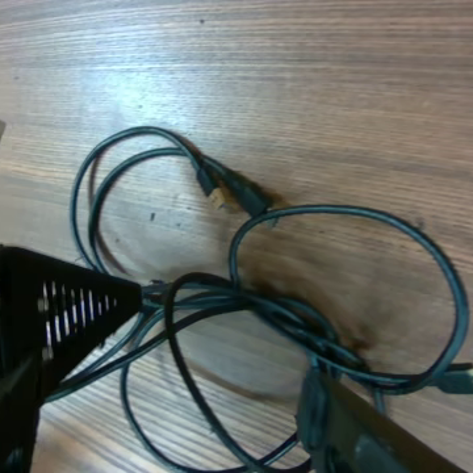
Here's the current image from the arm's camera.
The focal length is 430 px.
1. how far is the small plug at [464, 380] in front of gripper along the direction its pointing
0.104 m.
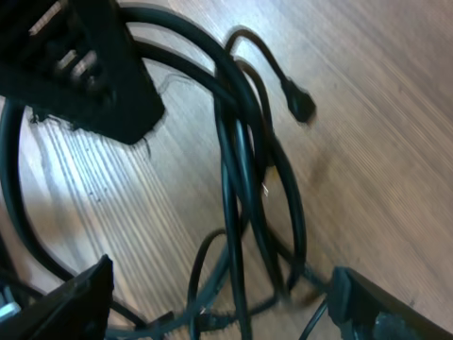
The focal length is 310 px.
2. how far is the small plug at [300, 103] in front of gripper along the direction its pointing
0.255 m.
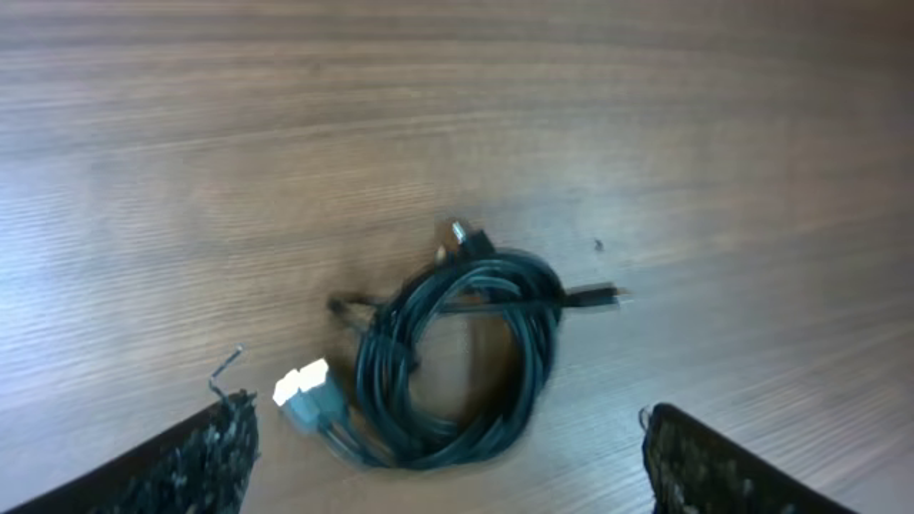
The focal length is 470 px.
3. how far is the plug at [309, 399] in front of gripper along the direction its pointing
0.104 m.
